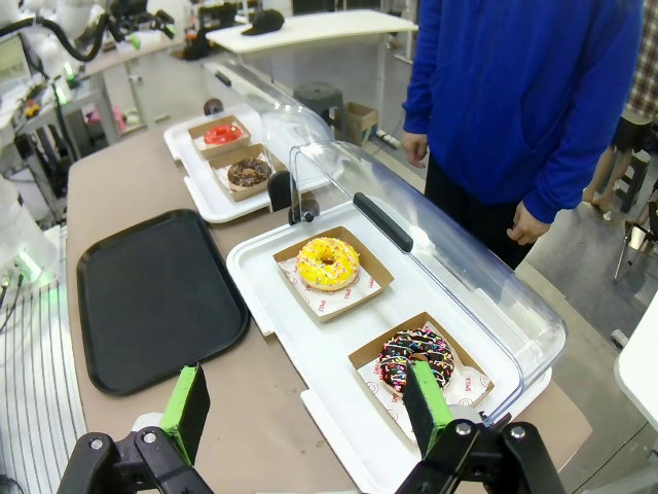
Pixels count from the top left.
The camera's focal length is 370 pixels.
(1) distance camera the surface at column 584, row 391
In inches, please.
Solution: Along the camera's viewing axis, the surface at column 584, row 391 is 47.3 inches out.
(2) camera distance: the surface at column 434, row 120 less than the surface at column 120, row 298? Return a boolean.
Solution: False
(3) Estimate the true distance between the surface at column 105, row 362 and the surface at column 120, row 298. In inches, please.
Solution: The segment joining the surface at column 105, row 362 and the surface at column 120, row 298 has a length of 4.8 inches.
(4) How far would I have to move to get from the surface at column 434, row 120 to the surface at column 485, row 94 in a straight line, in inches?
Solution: The straight-line distance between the surface at column 434, row 120 and the surface at column 485, row 94 is 8.2 inches.
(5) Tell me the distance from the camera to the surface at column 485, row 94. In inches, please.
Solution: The surface at column 485, row 94 sits 22.5 inches from the camera.
